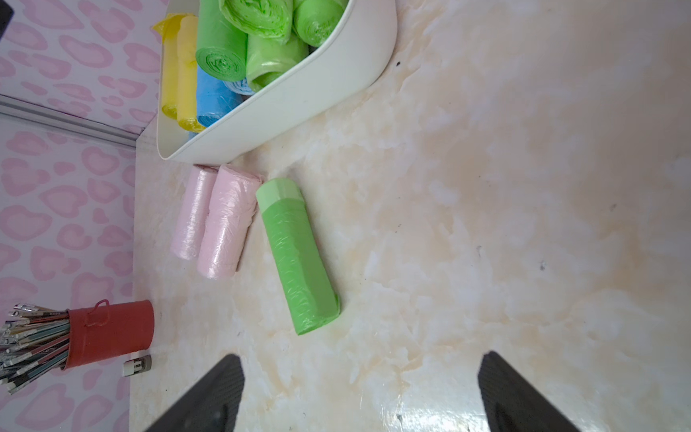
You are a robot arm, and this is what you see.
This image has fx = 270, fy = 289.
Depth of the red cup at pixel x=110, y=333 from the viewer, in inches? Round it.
19 in.
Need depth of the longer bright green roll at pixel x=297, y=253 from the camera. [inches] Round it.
10 in.
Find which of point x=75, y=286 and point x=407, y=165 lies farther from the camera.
Point x=75, y=286.
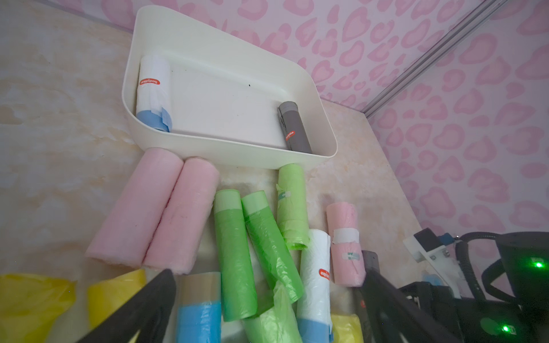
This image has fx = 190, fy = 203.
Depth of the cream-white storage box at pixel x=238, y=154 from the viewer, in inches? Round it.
12 in.
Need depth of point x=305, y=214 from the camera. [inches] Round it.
12 in.
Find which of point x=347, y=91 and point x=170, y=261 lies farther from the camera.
Point x=347, y=91.
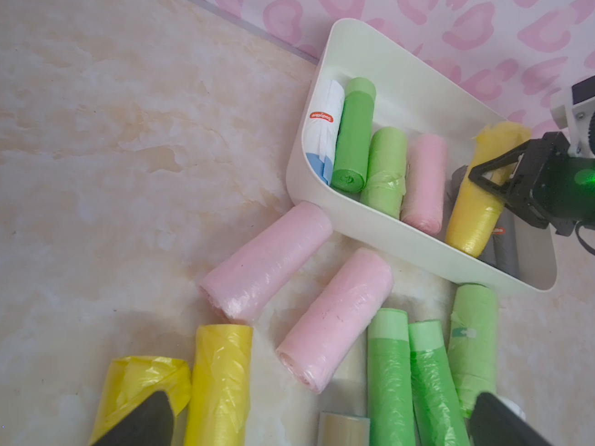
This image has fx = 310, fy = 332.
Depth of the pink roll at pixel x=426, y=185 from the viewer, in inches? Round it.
15 in.
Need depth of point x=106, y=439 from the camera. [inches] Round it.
3 in.
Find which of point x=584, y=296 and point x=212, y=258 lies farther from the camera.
Point x=584, y=296.
